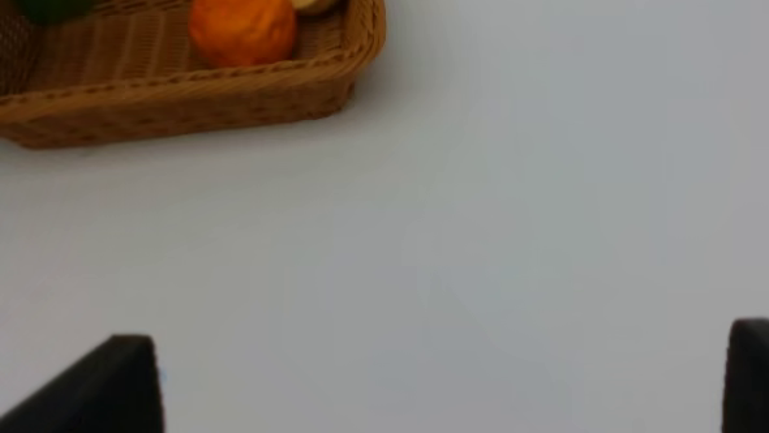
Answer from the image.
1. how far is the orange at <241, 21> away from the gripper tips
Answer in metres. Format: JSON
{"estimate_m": 0.444}
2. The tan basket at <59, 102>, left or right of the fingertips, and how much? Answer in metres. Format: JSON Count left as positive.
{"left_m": 0.217}
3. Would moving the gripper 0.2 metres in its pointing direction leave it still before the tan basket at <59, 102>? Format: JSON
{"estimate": true}
